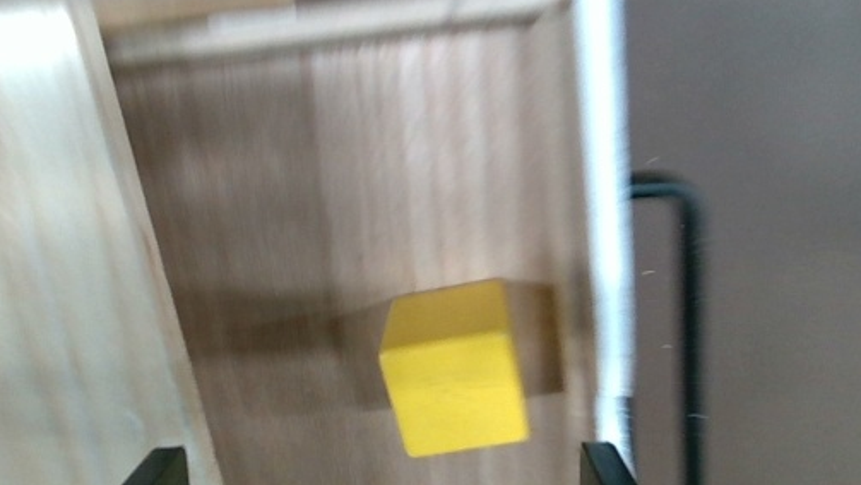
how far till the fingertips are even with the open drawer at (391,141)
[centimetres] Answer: 11.2 centimetres
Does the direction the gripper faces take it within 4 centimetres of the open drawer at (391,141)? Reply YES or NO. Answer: NO
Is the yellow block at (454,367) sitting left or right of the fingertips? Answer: right
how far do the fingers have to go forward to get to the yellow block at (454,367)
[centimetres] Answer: 8.4 centimetres
